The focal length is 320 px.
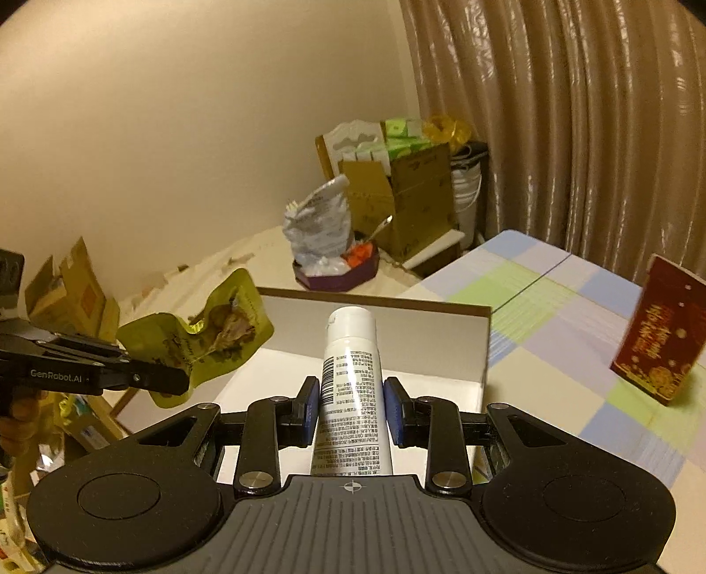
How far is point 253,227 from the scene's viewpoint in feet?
5.320

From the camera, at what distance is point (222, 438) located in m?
0.084

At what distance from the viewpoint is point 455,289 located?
1.732ft

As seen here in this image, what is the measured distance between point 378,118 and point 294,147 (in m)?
0.562

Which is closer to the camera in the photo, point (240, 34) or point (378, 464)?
point (378, 464)

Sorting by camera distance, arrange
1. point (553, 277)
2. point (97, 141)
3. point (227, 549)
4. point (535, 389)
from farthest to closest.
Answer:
point (97, 141) → point (553, 277) → point (535, 389) → point (227, 549)

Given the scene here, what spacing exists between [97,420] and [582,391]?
3.257 ft

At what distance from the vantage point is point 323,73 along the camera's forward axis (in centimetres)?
141.4

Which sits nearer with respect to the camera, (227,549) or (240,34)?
(227,549)

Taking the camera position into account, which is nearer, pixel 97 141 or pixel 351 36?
pixel 97 141

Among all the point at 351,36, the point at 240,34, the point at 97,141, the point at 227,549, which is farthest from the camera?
the point at 351,36

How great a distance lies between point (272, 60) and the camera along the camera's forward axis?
1253mm

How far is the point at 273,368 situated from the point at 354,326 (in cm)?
33.9

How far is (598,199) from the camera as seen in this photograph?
105.4cm

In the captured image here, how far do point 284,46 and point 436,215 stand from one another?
45.15 inches

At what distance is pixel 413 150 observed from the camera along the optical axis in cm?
111.6

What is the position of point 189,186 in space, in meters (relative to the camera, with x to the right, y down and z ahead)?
(-0.768, -0.563, 1.350)

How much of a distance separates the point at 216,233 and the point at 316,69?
1.005 meters

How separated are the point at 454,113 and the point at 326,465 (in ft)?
6.182

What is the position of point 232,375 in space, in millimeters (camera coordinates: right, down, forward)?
(-177, 103, 461)

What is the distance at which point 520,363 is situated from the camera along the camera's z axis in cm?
38.3

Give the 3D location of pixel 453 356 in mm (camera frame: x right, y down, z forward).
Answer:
(116, 58, 361)

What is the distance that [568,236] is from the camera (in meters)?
1.246
